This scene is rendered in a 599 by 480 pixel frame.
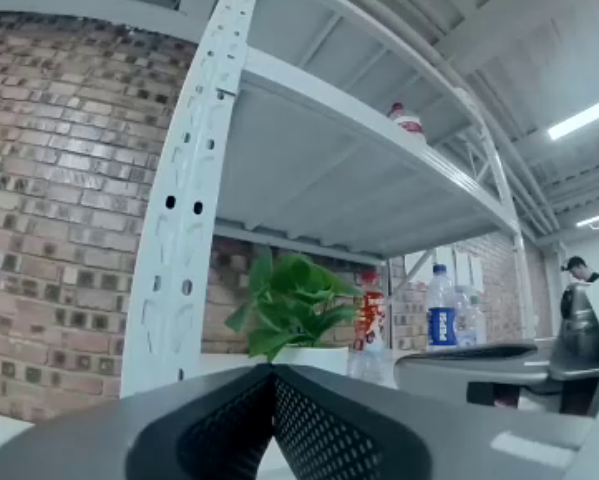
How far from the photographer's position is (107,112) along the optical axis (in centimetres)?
70.0

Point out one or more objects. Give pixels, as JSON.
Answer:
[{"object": "plant", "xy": [291, 308]}]

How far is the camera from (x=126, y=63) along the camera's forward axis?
0.78 metres

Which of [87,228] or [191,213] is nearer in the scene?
[191,213]

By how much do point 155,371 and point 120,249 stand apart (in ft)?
2.22

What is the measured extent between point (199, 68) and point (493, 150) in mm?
1040

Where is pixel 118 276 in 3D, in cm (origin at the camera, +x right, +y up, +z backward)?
(-52.8, -10.7, -62.2)

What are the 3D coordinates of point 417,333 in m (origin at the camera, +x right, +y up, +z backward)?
(0.641, -0.496, -1.254)

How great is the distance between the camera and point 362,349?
456 millimetres

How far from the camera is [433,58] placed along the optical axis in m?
1.45

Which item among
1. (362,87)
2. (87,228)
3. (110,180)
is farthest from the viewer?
(362,87)

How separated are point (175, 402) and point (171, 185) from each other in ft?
0.50

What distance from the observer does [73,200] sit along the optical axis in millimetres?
592

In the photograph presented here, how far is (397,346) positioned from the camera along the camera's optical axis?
113.8 centimetres

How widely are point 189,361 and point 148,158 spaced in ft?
2.75

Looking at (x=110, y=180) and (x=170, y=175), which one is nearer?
(x=170, y=175)

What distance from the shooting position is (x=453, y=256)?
1.71 metres

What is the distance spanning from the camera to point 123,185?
68.9 cm
